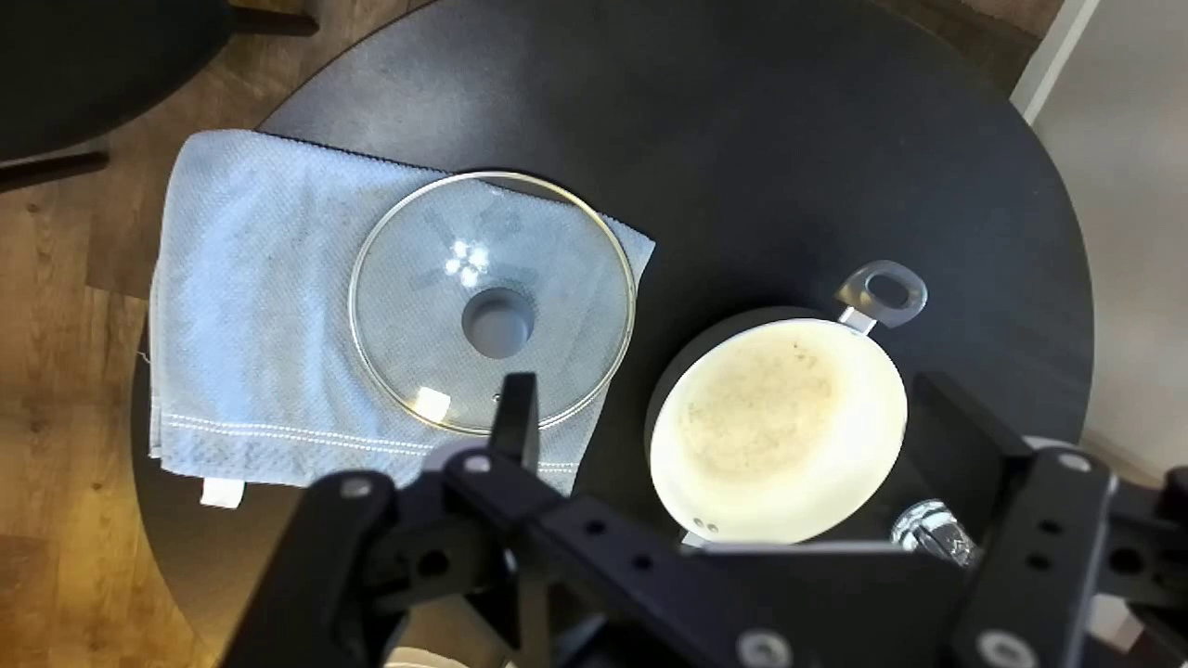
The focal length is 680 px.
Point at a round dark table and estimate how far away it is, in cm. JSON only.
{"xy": [790, 138], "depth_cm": 62.9}
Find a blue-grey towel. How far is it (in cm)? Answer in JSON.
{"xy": [251, 307], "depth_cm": 61.2}
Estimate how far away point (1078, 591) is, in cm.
8.1
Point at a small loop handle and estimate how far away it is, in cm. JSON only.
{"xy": [885, 293], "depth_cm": 67.3}
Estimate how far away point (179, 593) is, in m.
0.718
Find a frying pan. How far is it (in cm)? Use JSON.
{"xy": [779, 430], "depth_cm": 75.0}
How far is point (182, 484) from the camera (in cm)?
67.3
